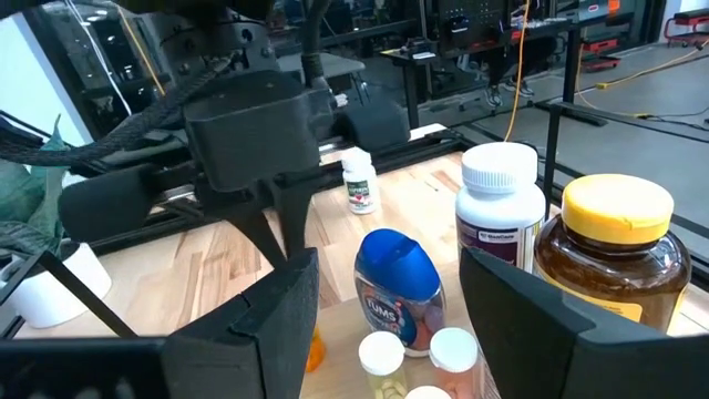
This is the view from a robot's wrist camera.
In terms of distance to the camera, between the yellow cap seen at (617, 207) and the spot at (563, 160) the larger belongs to the spot at (563, 160).
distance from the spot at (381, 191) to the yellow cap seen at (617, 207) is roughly 45 centimetres
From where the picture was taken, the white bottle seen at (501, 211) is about 24 centimetres away.
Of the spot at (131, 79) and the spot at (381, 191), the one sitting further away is the spot at (131, 79).
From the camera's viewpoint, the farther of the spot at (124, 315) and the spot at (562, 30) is the spot at (562, 30).
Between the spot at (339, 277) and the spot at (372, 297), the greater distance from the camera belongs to the spot at (339, 277).
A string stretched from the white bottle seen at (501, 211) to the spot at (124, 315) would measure 45 centimetres.
